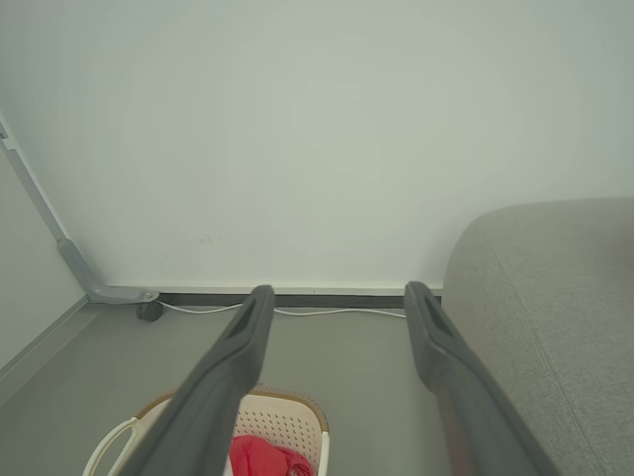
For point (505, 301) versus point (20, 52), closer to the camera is point (505, 301).
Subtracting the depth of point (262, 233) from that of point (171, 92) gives -5.1 inches.
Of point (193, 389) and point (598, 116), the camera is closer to point (193, 389).
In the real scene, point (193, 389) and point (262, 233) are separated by 29.3 inches, point to point.
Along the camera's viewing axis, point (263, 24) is 23.0 inches out.
